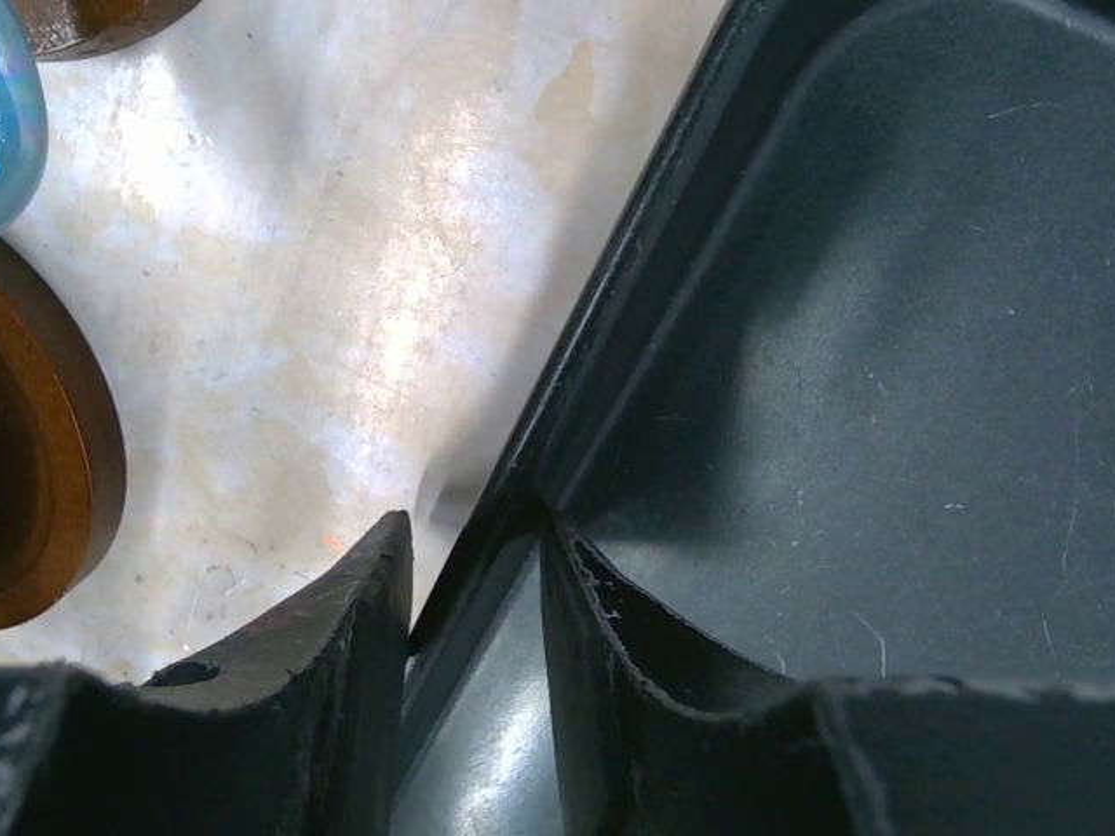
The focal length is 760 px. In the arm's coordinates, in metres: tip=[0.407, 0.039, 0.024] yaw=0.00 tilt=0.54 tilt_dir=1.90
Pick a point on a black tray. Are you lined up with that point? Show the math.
Black tray: pixel (943, 349)
Going straight down, the gripper lands at: (477, 526)
Gap right in the image ~ 0.075 m
Gap up in the image ~ 0.042 m
Image right, in the arm's axes = (cos(yaw), sin(yaw)) = (cos(0.00), sin(0.00)) = (1.000, 0.000)
Image up, in the arm's axes = (-sin(yaw), cos(yaw)) = (0.000, 1.000)
Move = gap right * image right + gap up * image up = 0.075 * (1.000, 0.000) + 0.042 * (0.000, 1.000) = (0.075, 0.042) m
New position = tip + move = (0.407, 0.039) + (0.075, 0.042) = (0.482, 0.081) m
Length of the move = sqrt(0.075**2 + 0.042**2) = 0.086 m
Lined up (within 0.02 m)? 0.086 >= 0.02, so no
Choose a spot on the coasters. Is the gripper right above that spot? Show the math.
Coasters: pixel (54, 453)
Going straight down, the gripper lands at: (477, 526)
Gap right in the image ~ -0.089 m
Gap up in the image ~ 0.009 m
Image right, in the arm's axes = (cos(yaw), sin(yaw)) = (cos(0.00), sin(0.00)) = (1.000, 0.000)
Image up, in the arm's axes = (-sin(yaw), cos(yaw)) = (0.000, 1.000)
Move = gap right * image right + gap up * image up = -0.089 * (1.000, 0.000) + 0.009 * (0.000, 1.000) = (-0.089, 0.009) m
New position = tip + move = (0.407, 0.039) + (-0.089, 0.009) = (0.318, 0.048) m
Length of the move = sqrt((-0.089)**2 + 0.009**2) = 0.089 m
Lined up (within 0.02 m)? 0.089 >= 0.02, so no
